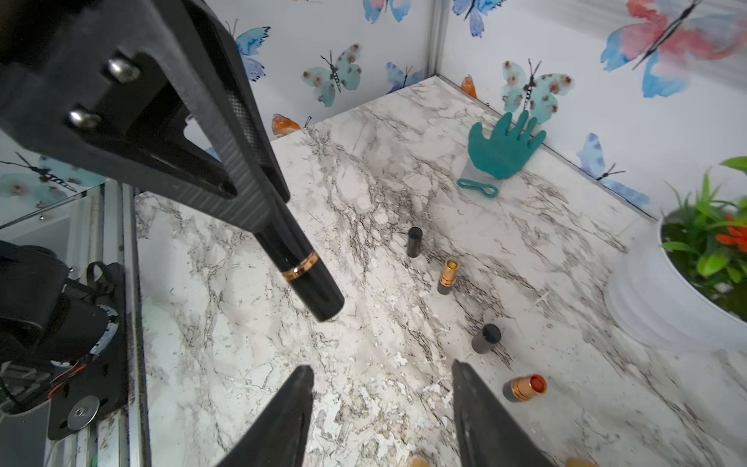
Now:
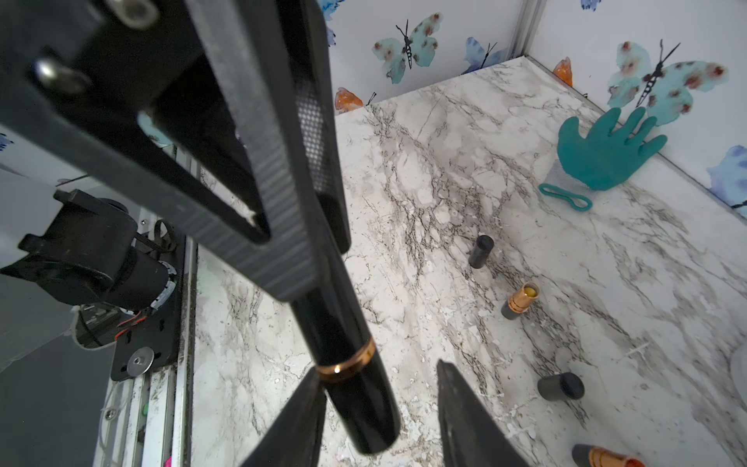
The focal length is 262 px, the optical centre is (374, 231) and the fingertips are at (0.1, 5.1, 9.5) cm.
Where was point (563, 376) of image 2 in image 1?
[485, 327]
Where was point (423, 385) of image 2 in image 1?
[378, 366]
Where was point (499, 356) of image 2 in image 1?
[439, 327]
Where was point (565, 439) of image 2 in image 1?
[497, 381]
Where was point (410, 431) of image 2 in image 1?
[370, 408]
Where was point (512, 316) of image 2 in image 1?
[446, 292]
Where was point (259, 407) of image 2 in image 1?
[223, 426]
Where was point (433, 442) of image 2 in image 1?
[392, 413]
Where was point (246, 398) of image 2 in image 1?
[209, 420]
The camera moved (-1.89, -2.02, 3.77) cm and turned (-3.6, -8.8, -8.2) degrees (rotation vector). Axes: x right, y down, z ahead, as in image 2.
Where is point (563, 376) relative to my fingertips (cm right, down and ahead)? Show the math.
In image 1: (485, 327)
Lens distortion: small
Corrected for the turn = (485, 327) rotated by (3.6, 8.8, 8.2) degrees = (518, 334)
Disparity in x = 518 − 563 = -45 px
Pixels from centre = 518 − 374 = 144 px
Depth = (focal length × move right − pixels from centre × move ahead) / disparity = (262 × (-1.89) − 144 × 3.77) / (-45) = (-495.18 − 542.88) / (-45) = -1038.06 / (-45) = 23.1 cm
Right of the camera ≈ 16.7 cm
Down from the camera ≈ 12.0 cm
Offset = (right, down, depth) − fingertips = (16.7, 12.0, 23.1) − (0.1, 5.1, 9.5) = (16.6, 6.9, 13.6) cm
Would the fingertips close on that exact spot? no
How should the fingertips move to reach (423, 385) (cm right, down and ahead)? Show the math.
In image 1: (378, 366)
Lens distortion: small
Corrected for the turn = (378, 366) rotated by (3.6, 8.8, 8.2) degrees = (400, 349)
Disparity in y = 349 − 385 = -36 px
Pixels from centre = 349 − 231 = 118 px
Depth = (focal length × move down − pixels from centre × move ahead) / disparity = (262 × (-2.02) − 118 × 3.77) / (-36) = (-529.24 − 444.86) / (-36) = -974.1 / (-36) = 27.1 cm
Right of the camera ≈ 5.0 cm
Down from the camera ≈ 14.9 cm
Offset = (right, down, depth) − fingertips = (5.0, 14.9, 27.1) − (0.1, 5.1, 9.5) = (4.9, 9.8, 17.6) cm
Would the fingertips close on that exact spot? no
